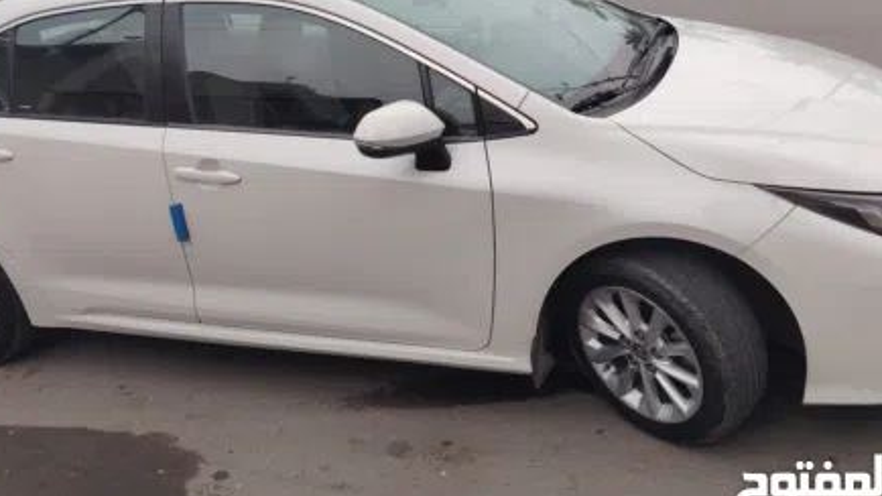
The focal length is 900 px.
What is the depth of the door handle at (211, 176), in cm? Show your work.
Edges: (173, 174), (241, 179)
Physical span: about 21.8 cm
Span in the image = sqrt((241 - 173)^2 + (179 - 174)^2) = 68 px
Depth = focal length * physical span / span in the image = 900 * 21.8 / 68 = 288.5 cm
